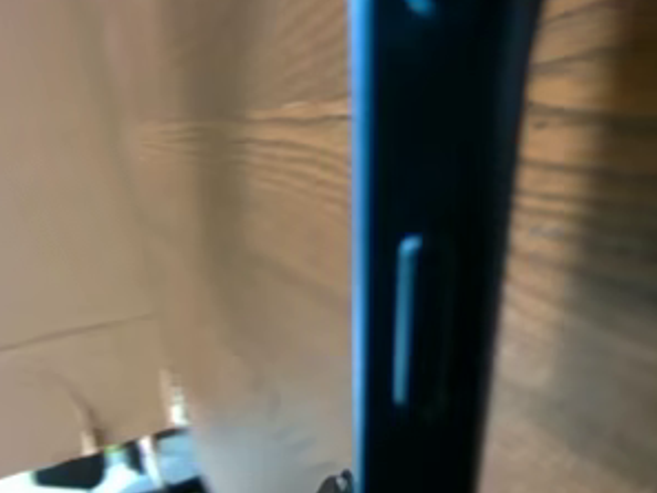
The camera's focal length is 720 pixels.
estimated depth of the point at (624, 401) = 13.9 cm
the point at (105, 259) range from camera = 86.3 cm
the point at (284, 345) observed depth = 38.0 cm
the point at (105, 259) ↔ the point at (624, 401) distance = 78.9 cm
distant one of the point at (246, 354), the point at (34, 328) = the point at (34, 328)
measured depth of the point at (253, 85) = 32.1 cm
the point at (348, 449) depth from viewpoint = 31.8 cm
